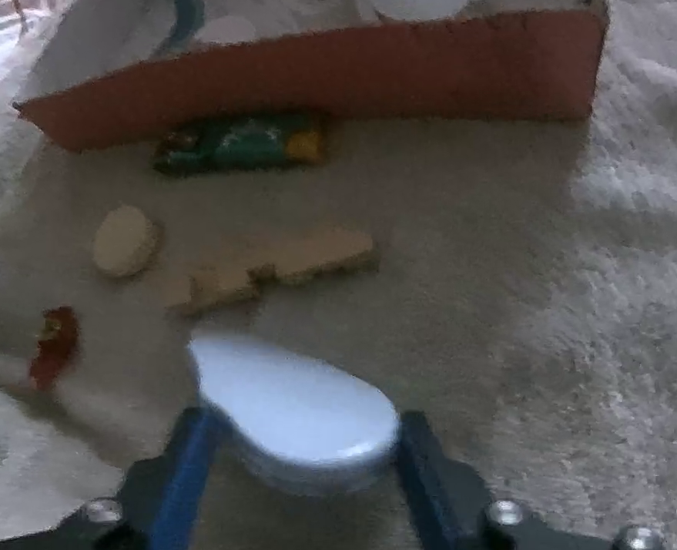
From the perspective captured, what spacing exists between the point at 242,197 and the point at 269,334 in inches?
2.37

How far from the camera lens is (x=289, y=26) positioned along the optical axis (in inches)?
8.70

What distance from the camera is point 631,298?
12.8 cm

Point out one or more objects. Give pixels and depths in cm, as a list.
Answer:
- pale blue teardrop-shaped dispenser (287, 398): 11.5 cm

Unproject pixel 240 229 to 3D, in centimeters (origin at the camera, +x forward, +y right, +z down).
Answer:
(17.8, -3.7, -1.8)

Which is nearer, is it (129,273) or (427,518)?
(427,518)

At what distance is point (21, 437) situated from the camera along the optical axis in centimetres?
15.4

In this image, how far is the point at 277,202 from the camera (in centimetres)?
17.8

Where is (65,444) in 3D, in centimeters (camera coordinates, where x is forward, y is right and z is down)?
(15.4, -10.6, 6.6)

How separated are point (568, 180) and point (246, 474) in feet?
0.48

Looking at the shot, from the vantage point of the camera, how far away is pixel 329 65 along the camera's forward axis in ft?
0.52

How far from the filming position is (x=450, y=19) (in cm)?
13.0

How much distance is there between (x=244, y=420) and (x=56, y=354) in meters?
0.11

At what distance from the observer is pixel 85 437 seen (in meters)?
0.15

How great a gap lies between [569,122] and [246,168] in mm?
131

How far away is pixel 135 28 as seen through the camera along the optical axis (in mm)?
278

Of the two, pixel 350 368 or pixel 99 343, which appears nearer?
pixel 350 368

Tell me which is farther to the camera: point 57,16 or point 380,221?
point 57,16
